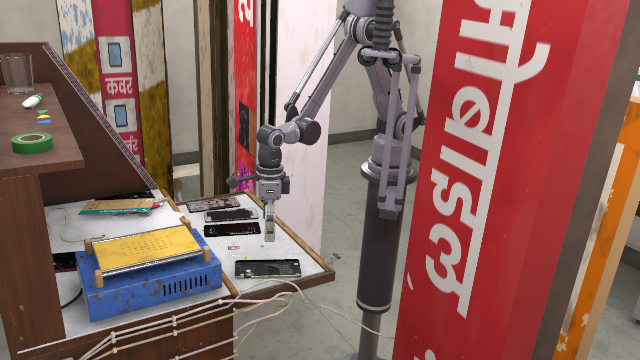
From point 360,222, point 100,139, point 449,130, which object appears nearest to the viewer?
point 449,130

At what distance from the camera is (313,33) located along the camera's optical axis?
7.151 ft

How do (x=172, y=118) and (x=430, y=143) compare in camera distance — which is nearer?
(x=430, y=143)

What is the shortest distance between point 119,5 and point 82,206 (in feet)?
3.941

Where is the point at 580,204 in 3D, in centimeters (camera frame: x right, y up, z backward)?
(55.2, -5.2, -106.8)

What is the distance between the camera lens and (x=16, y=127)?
978mm

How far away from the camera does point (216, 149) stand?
2.319 meters

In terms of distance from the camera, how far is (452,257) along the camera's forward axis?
44.43 inches

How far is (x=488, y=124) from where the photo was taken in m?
0.981

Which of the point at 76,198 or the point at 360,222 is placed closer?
the point at 76,198

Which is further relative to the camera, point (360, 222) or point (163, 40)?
point (360, 222)

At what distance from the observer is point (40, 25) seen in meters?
3.041

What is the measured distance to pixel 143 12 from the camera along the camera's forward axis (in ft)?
7.526

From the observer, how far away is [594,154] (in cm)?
102.4

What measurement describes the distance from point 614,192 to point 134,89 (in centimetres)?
206.4

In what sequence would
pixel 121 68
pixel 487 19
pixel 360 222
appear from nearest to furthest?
pixel 487 19, pixel 121 68, pixel 360 222

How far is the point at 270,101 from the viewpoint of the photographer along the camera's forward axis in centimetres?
220.3

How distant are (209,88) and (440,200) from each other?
53.59 inches

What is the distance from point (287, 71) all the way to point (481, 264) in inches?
54.74

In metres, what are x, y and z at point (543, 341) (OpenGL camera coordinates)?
(0.538, -0.389, -1.214)

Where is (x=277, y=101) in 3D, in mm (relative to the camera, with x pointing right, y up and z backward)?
(-186, 344, -2210)

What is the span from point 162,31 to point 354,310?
1577mm

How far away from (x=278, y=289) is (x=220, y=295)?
168 millimetres
